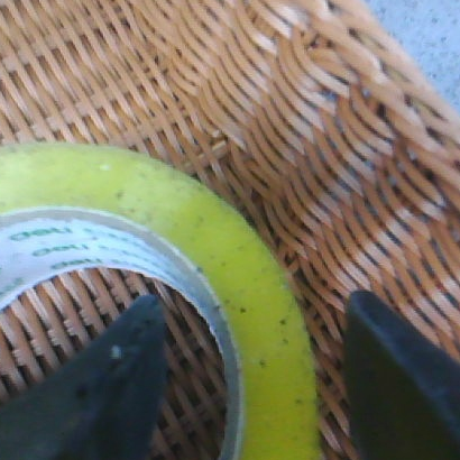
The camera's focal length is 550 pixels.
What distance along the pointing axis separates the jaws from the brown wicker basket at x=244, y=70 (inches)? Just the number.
2.7

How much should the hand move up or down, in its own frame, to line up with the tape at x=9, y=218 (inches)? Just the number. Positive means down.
-1.0

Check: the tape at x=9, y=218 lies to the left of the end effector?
yes

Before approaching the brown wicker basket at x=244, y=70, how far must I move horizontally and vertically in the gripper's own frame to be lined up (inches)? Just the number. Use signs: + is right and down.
(-0.1, -2.0)

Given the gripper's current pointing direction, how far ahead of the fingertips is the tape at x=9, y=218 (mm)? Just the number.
14

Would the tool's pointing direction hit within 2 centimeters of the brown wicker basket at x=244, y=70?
no

